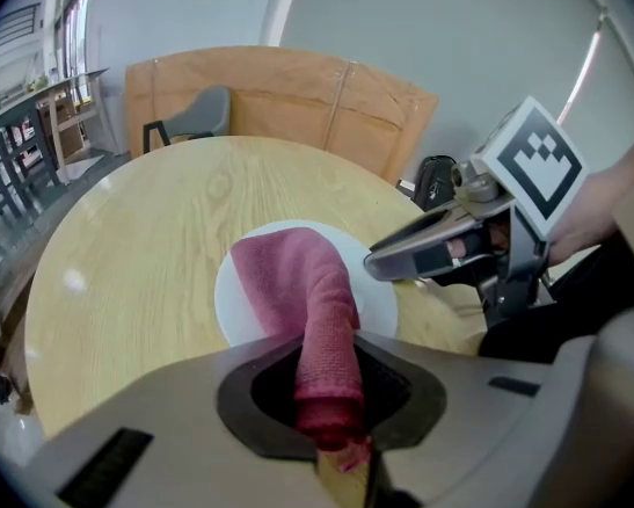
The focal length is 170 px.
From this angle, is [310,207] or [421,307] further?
[310,207]

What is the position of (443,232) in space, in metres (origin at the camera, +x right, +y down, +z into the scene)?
(0.092, -0.015, 0.109)

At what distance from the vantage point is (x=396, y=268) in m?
0.144

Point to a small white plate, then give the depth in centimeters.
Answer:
(242,299), 12.8 centimeters

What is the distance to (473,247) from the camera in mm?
104

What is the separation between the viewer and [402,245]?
136 mm

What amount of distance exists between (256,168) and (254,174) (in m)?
0.020

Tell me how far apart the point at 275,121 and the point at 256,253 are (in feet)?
2.941

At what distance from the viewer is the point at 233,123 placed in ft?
2.496

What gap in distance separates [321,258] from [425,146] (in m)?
1.161

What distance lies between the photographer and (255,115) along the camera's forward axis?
2.340 feet

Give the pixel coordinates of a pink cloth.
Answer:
(310, 291)

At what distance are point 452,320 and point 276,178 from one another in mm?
319

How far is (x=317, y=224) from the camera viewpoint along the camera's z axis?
20.1cm

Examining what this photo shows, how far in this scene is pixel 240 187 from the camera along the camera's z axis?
222mm

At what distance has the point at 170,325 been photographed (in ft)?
0.344

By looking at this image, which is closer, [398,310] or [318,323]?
[318,323]

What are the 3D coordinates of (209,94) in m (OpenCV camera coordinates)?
(-0.585, -0.829, 0.628)

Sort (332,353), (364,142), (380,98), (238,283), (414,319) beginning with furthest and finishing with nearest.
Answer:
1. (364,142)
2. (380,98)
3. (414,319)
4. (238,283)
5. (332,353)
